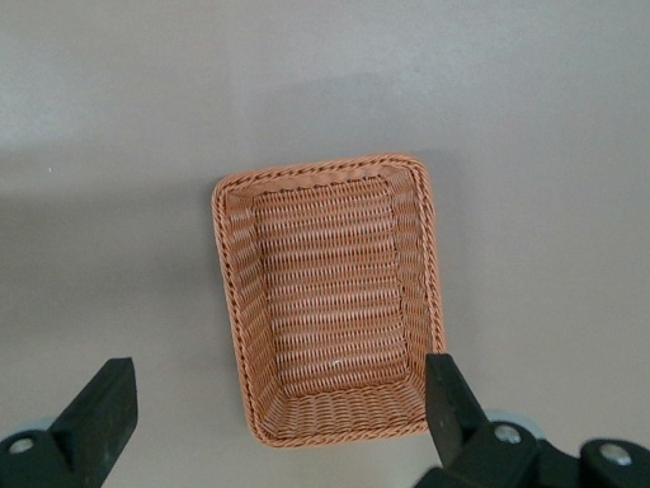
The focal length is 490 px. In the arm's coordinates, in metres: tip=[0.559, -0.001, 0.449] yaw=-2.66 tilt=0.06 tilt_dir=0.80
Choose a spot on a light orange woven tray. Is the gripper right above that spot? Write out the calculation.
Light orange woven tray: pixel (326, 243)
Where the gripper would land: (321, 185)
Error right in the image ~ 0.005 m
Error up in the image ~ -0.072 m
Image right, in the arm's axes = (cos(yaw), sin(yaw)) = (cos(-2.66), sin(-2.66)) = (-0.886, -0.463)
Image up, in the arm's axes = (-sin(yaw), cos(yaw)) = (0.463, -0.886)
Move = error right * image right + error up * image up = 0.005 * (-0.886, -0.463) + (-0.072) * (0.463, -0.886) = (-0.038, 0.061) m
New position = tip + move = (0.559, -0.001) + (-0.038, 0.061) = (0.521, 0.060) m
Length of the move = sqrt((-0.038)**2 + 0.061**2) = 0.072 m
Lined up (within 0.02 m)? 0.072 >= 0.02, so no
